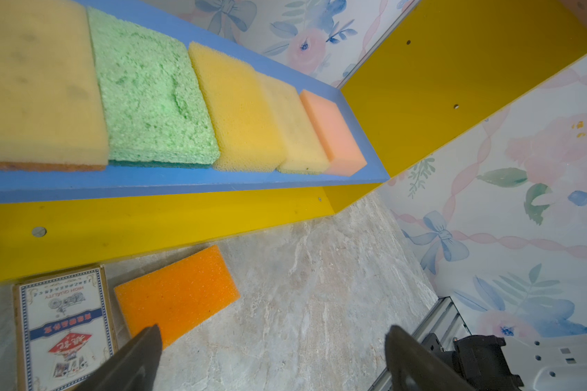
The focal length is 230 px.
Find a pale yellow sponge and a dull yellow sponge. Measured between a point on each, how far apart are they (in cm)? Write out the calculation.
Pale yellow sponge: pixel (248, 136), depth: about 19.3 cm
Dull yellow sponge: pixel (24, 115), depth: about 11.1 cm
Offset across the image: about 9.9 cm
Depth offset = 19.3 - 11.1 = 8.2 cm
Distance = sqrt(offset across the image^2 + depth offset^2) = sqrt(9.9^2 + 8.2^2) = 12.9 cm
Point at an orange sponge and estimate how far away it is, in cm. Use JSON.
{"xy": [179, 295], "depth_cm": 24.9}
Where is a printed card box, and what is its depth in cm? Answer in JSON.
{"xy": [65, 334], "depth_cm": 18.8}
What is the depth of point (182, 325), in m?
0.238
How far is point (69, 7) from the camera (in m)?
0.153
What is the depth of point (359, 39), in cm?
73.1
